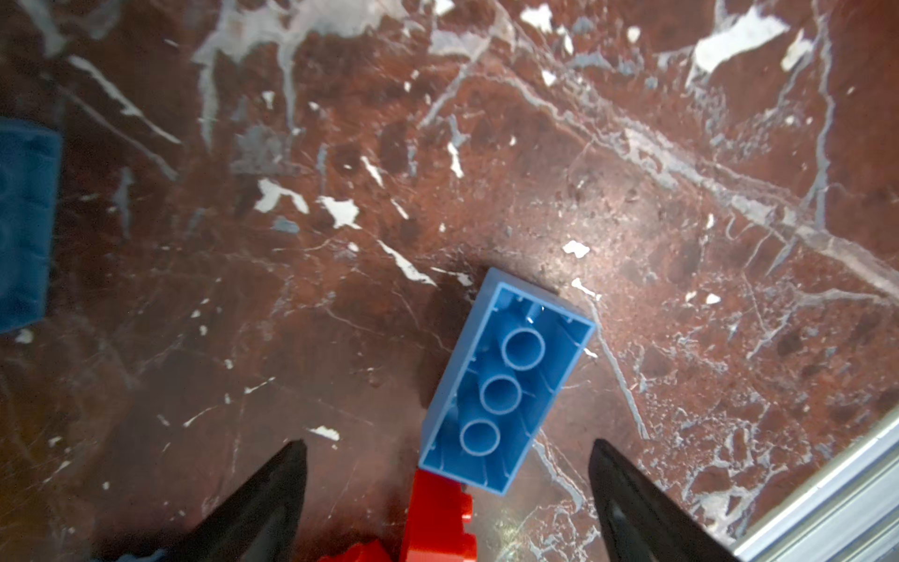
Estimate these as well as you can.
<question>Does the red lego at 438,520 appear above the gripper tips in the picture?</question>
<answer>No.</answer>
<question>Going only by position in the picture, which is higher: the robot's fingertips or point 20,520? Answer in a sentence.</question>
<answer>In the picture, the robot's fingertips appear higher than point 20,520.</answer>
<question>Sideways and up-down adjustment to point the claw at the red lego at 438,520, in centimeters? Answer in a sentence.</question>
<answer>Aiming the tool tip at the red lego at 438,520 without moving forward requires 0.3 cm left and 3.5 cm down.</answer>
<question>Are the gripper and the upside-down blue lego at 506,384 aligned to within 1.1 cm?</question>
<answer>No</answer>
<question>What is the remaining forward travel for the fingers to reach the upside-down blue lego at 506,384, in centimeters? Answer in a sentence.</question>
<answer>Along where the gripper points, the separation between its tips and the upside-down blue lego at 506,384 is 1.6 cm.</answer>
